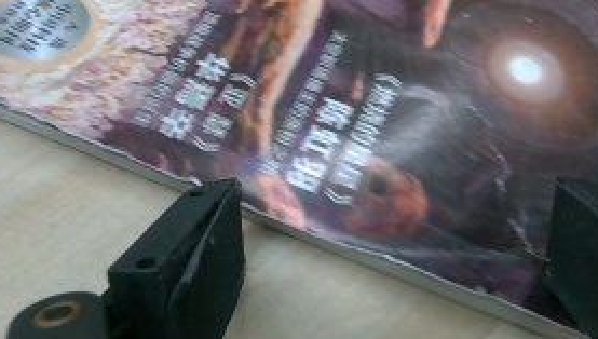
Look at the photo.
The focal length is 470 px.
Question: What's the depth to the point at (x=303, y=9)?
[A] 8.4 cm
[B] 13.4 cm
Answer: B

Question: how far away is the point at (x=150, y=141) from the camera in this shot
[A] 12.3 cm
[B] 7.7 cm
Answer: A

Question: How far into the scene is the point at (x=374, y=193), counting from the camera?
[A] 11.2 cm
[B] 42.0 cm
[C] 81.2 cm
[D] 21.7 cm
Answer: A

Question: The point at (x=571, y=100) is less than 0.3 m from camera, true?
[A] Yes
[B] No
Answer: A

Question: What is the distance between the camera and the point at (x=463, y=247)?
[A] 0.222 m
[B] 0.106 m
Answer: B

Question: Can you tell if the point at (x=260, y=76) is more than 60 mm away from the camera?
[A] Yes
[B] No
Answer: A

